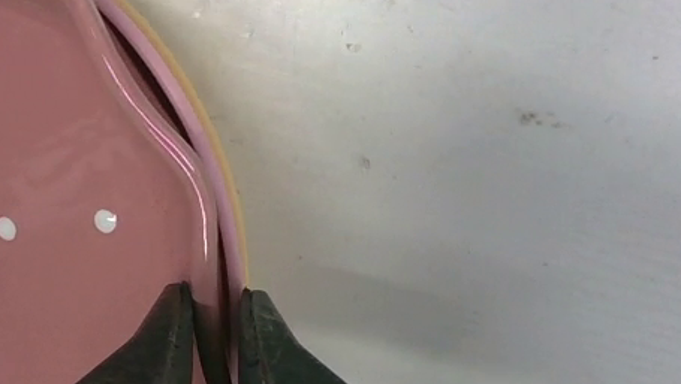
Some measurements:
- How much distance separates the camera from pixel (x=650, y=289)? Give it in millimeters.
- Roughly 193 mm.
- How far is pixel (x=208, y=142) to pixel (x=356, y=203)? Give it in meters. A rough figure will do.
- The distance is about 0.06 m.
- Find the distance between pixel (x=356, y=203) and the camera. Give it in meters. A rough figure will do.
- About 0.19 m from the camera.
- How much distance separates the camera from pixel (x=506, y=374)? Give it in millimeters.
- Pixel (x=506, y=374) sits about 201 mm away.
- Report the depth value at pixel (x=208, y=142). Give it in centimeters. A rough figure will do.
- That's 14 cm.
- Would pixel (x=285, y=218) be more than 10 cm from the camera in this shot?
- Yes.
